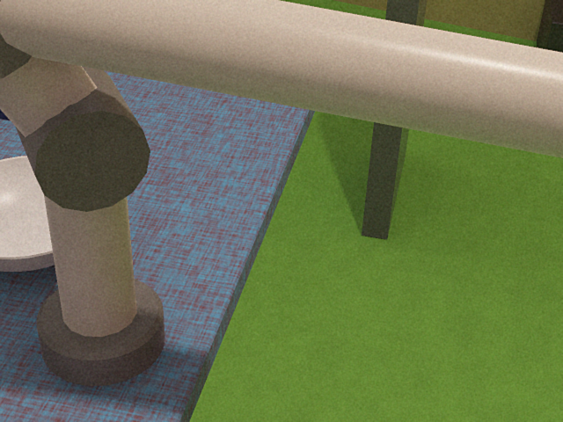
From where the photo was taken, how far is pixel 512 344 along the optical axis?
2036 mm

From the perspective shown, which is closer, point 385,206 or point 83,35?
point 83,35

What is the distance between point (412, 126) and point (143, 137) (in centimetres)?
17.5

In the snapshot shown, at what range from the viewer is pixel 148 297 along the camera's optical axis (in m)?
0.681

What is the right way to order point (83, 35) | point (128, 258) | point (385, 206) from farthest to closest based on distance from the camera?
point (385, 206) > point (128, 258) > point (83, 35)

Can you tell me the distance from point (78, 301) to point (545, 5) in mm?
2972

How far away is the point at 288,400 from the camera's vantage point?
1.874 meters

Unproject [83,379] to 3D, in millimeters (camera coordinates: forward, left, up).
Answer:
(643, 146, -124)

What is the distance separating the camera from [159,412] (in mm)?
633

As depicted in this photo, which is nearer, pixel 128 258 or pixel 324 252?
pixel 128 258

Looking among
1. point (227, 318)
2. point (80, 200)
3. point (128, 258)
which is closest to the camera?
point (80, 200)

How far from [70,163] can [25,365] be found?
0.206m

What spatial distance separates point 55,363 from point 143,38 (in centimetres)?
29.0

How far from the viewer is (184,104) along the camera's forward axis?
39.43 inches

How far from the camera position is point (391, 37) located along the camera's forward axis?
45.8cm

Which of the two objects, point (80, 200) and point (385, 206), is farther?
point (385, 206)

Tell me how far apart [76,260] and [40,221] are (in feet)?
0.713

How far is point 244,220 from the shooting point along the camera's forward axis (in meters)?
0.826

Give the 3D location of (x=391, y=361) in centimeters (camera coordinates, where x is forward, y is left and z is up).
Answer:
(197.7, -25.1, -34.2)

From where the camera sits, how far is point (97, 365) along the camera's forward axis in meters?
0.634

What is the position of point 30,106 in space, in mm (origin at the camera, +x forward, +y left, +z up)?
(520, 150, 62)

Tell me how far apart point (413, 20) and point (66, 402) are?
1.517 metres

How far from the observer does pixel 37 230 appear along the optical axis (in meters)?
0.792
